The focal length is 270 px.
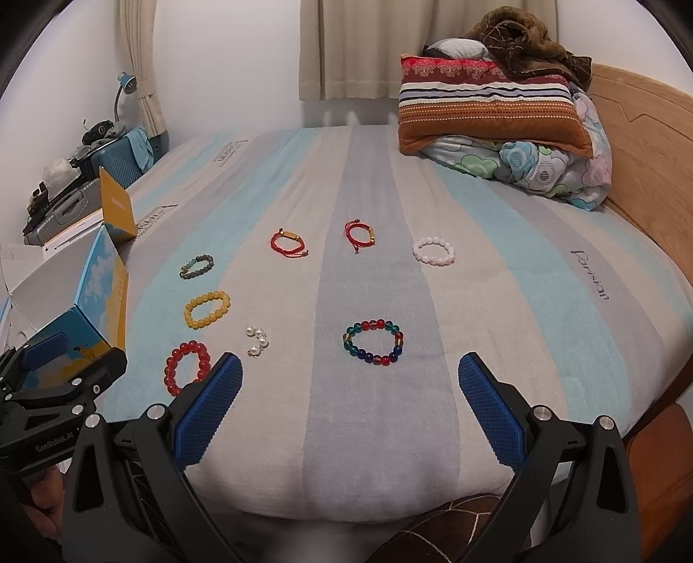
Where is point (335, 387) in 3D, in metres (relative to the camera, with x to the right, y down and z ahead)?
(-0.018, 0.107, 0.257)

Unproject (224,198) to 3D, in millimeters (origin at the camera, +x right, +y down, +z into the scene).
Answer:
(-342, -221, 624)

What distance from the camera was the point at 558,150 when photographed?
54.3 centimetres

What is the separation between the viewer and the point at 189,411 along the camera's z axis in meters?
0.065

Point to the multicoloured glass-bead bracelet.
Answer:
(374, 341)

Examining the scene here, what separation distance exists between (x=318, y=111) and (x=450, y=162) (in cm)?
72.2

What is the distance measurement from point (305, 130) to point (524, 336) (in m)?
1.213

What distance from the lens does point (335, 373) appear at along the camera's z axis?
26.8 centimetres

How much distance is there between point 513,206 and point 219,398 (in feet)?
2.369

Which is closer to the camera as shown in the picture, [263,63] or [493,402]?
[493,402]

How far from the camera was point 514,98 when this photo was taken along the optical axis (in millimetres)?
558

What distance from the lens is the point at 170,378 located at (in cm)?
24.8

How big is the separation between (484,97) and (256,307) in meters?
0.864

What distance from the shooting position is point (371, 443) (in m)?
0.212

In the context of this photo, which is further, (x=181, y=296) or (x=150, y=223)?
(x=150, y=223)

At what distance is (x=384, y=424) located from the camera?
22.6cm

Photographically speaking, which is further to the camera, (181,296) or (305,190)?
(305,190)

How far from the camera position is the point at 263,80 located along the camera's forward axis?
0.962m
